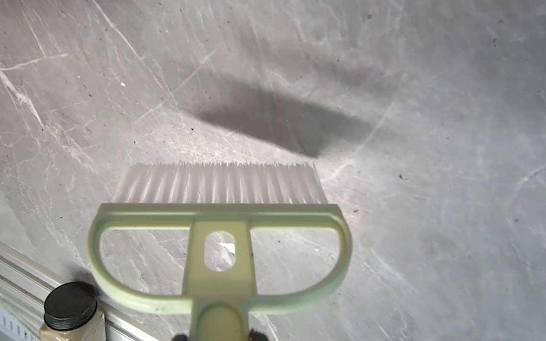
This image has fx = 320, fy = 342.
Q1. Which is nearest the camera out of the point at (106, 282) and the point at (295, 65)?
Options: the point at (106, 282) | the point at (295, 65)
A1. the point at (106, 282)

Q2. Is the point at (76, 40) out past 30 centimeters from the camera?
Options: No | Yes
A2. No

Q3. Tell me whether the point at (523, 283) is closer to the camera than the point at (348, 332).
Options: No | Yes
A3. Yes

